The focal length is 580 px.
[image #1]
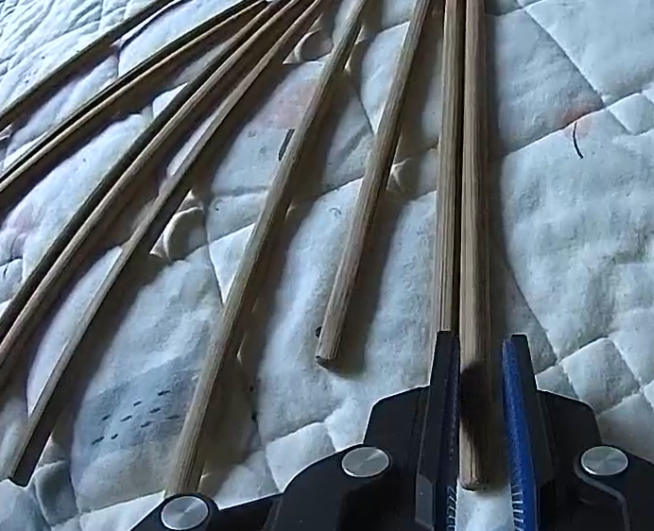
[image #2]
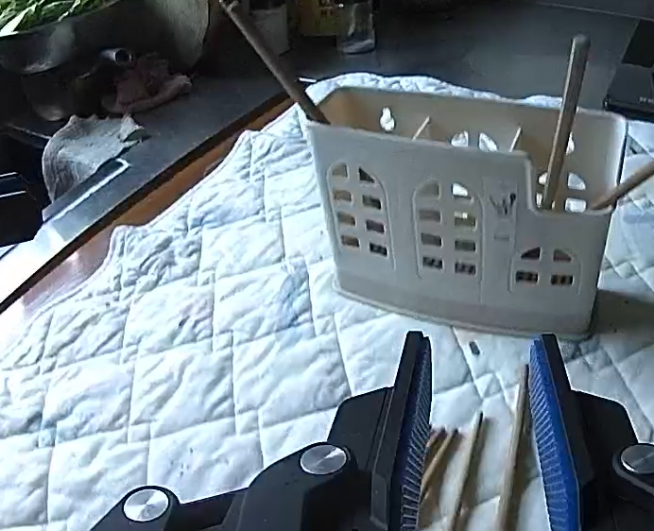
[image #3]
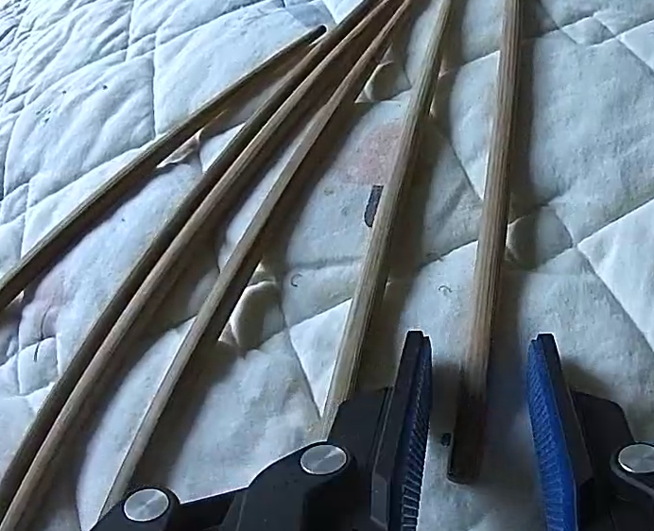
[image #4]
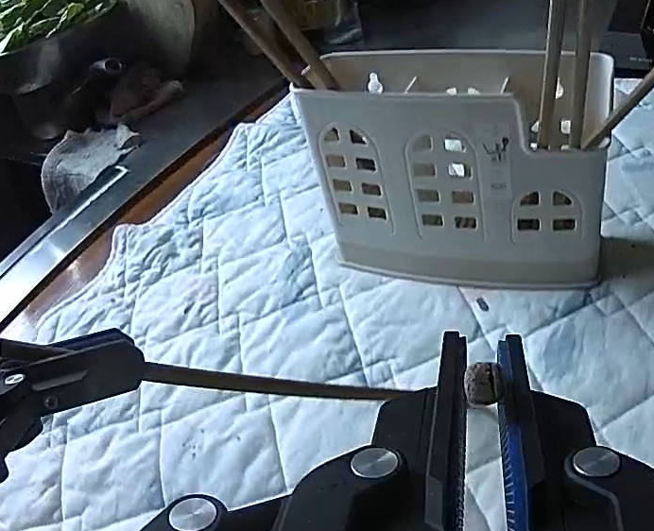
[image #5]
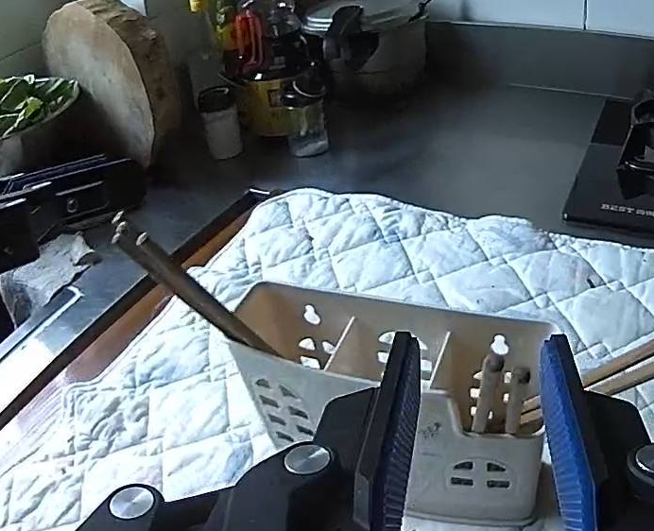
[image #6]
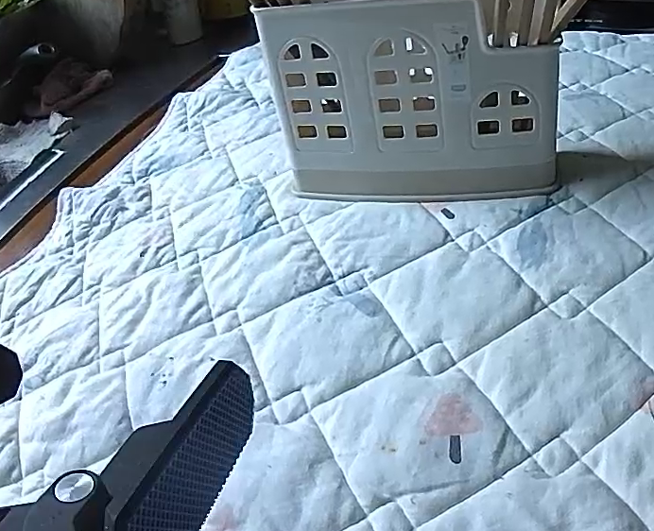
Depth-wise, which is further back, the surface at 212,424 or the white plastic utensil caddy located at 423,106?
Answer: the white plastic utensil caddy located at 423,106
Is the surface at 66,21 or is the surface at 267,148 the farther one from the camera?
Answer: the surface at 66,21
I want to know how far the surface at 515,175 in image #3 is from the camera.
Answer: approx. 0.154m
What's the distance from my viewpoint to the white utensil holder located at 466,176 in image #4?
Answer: approx. 0.335m
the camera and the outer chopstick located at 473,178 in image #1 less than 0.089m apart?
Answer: no
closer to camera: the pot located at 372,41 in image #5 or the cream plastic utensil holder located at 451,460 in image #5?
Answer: the cream plastic utensil holder
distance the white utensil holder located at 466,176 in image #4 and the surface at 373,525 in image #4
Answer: approx. 0.286m
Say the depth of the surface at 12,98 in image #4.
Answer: approx. 0.883m
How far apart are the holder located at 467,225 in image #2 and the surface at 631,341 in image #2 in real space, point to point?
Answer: approx. 0.146m
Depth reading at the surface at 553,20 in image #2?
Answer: approx. 0.948m
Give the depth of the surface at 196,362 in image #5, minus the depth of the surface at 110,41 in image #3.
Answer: 0.284m
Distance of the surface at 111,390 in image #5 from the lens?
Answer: approx. 0.518m
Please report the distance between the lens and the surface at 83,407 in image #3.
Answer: approx. 0.146m
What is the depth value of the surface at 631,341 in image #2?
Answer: approx. 0.357m
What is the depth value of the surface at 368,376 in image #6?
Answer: approx. 0.288m
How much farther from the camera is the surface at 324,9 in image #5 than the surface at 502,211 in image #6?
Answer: 0.607m
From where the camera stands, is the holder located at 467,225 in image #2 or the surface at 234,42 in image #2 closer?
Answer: the holder located at 467,225 in image #2
